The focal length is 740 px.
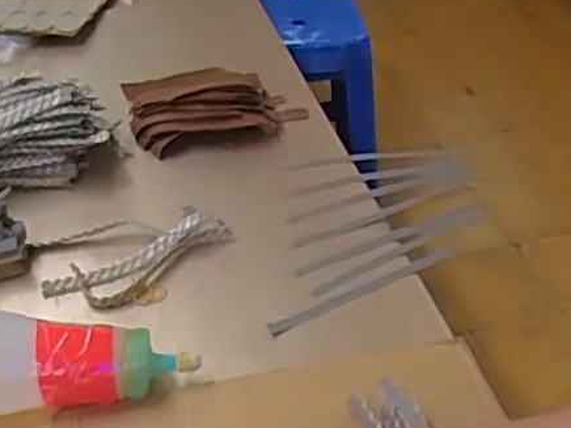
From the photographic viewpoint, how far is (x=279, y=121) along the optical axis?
0.723 m

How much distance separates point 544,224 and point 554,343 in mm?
317

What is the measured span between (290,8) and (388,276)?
40.43 inches

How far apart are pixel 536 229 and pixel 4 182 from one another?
1.254m

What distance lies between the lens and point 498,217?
5.334 feet

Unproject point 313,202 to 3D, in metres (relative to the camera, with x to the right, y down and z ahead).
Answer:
(0.024, -0.011, 0.643)

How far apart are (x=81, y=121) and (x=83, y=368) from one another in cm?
27.0

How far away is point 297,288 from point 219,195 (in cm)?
11.5

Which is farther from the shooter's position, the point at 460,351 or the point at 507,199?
the point at 507,199

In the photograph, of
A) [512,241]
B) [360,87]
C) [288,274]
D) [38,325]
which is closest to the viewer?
[38,325]

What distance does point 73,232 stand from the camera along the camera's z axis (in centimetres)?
60.9

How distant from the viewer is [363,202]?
2.094ft

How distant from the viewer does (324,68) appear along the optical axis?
1.418 metres

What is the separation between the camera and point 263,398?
0.486 meters

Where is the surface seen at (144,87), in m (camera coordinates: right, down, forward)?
(-0.144, -0.130, 0.741)

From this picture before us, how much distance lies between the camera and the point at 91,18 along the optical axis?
35.35 inches

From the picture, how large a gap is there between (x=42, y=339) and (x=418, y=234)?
304 millimetres

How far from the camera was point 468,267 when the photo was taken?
5.006 feet

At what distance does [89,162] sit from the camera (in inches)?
26.92

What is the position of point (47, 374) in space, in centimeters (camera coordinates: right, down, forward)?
(-15.0, 10.2, 46.2)

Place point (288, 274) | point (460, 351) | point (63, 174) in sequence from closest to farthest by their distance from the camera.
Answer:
point (460, 351) → point (288, 274) → point (63, 174)

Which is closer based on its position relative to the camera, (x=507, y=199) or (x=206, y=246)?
(x=206, y=246)

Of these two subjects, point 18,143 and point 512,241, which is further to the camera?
point 512,241
